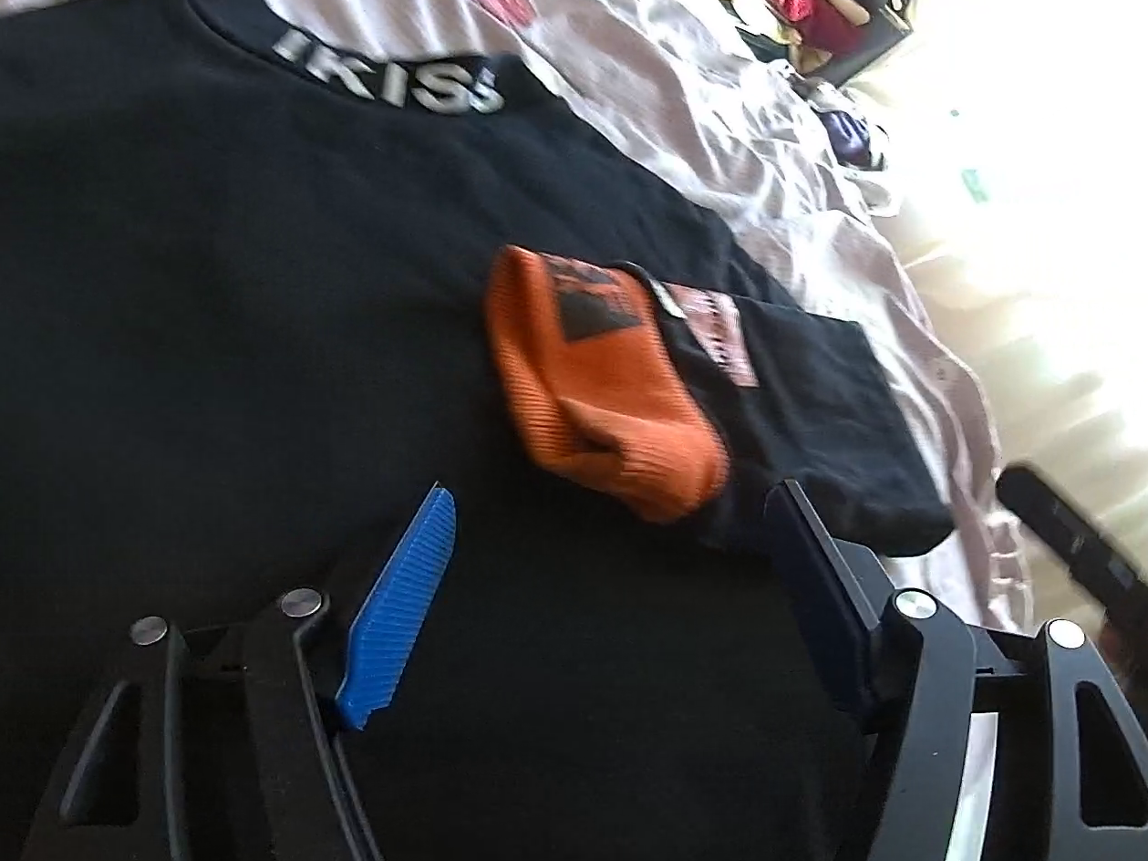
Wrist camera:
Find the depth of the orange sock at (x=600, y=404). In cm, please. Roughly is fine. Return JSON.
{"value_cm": 16}
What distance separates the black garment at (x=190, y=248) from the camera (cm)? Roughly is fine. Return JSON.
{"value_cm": 10}
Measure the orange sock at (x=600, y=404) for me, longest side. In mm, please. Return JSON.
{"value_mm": 88}
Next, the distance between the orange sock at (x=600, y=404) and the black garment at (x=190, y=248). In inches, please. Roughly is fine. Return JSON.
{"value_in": 5}
